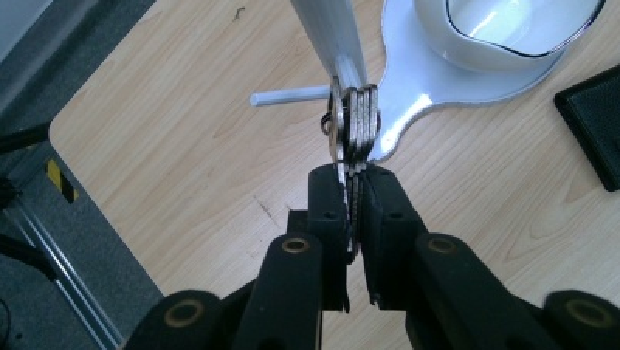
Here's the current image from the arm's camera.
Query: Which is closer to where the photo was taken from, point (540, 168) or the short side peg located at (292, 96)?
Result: Looks like the short side peg located at (292, 96).
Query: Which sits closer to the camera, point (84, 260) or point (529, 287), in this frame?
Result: Going with point (529, 287).
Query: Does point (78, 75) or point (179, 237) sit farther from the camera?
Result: Probably point (78, 75).
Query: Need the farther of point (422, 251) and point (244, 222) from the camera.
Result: Point (244, 222) is more distant.
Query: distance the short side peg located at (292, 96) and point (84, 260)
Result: Around 126.7 cm, point to point.
